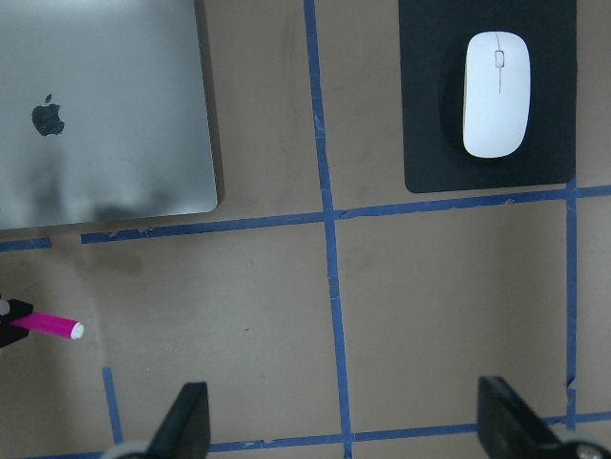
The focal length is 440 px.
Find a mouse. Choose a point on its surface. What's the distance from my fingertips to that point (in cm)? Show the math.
Where the fingertips would meet: pixel (340, 389), depth ≈ 16.0 cm
Mouse: pixel (497, 62), depth ≈ 39.3 cm
Forward = object depth - fingertip depth = 39.3 - 16.0 = 23.3 cm
Right of the fingertips ≈ 15.7 cm
Down from the fingertips ≈ -20.6 cm
Straight-line distance = √(forward² + right² + down²) = √(23.3² + 15.7² + (-20.6)²) = 34.8 cm
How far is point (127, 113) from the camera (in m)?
0.420
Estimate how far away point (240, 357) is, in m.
0.463
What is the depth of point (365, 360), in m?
0.462
